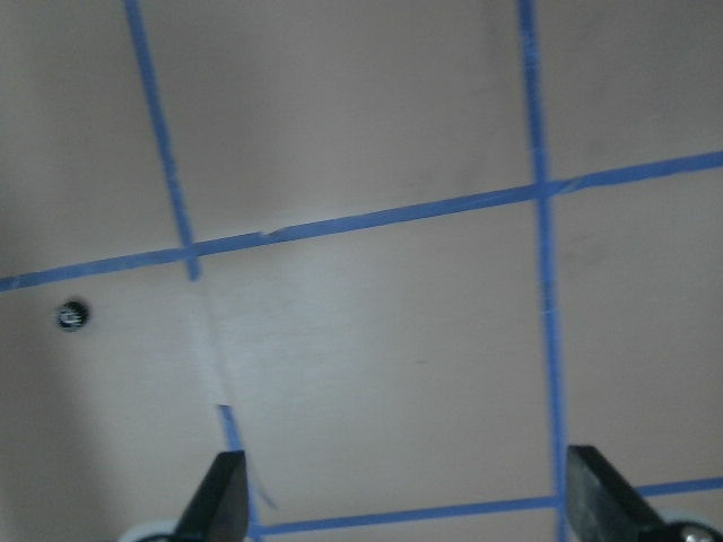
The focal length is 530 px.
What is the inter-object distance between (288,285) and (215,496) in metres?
0.28

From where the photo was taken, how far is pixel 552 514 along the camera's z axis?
43.6 centimetres

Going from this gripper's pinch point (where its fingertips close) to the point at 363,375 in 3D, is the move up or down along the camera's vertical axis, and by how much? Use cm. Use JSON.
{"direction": "down", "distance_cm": 2.5}

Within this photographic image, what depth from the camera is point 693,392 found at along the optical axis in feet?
1.33

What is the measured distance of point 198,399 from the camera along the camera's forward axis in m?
0.42

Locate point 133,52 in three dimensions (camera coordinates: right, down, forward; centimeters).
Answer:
(-15.9, -15.2, 36.3)

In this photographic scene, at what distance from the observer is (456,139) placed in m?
0.37

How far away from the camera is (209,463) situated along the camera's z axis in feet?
1.43

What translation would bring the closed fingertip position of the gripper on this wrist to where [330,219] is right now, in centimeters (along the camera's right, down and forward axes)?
(-3.6, -9.5, 22.5)

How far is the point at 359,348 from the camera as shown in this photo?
0.41 m

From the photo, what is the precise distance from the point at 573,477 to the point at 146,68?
1.195 feet

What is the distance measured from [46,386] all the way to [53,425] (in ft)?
0.11

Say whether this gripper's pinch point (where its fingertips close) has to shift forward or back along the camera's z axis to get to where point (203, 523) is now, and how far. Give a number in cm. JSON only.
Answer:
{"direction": "back", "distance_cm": 5.0}

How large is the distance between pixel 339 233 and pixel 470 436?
0.19m

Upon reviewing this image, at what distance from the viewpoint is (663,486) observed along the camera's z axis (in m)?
0.43

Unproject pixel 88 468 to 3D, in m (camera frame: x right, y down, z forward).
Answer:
(-0.233, 0.167, 0.443)

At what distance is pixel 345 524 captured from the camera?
446mm

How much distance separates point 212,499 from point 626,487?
0.09 metres

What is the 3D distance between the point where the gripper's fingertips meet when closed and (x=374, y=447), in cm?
28.1

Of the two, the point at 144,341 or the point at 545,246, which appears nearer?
the point at 545,246

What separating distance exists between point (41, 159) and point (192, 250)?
127mm

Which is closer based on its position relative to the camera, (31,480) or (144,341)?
(144,341)

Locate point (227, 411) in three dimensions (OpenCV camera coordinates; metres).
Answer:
(-0.110, 0.114, 0.425)

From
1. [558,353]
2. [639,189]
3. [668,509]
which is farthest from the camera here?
[668,509]

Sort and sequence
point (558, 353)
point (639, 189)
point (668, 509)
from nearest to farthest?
1. point (639, 189)
2. point (558, 353)
3. point (668, 509)

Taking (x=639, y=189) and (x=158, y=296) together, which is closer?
(x=639, y=189)

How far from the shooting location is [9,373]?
0.42 m
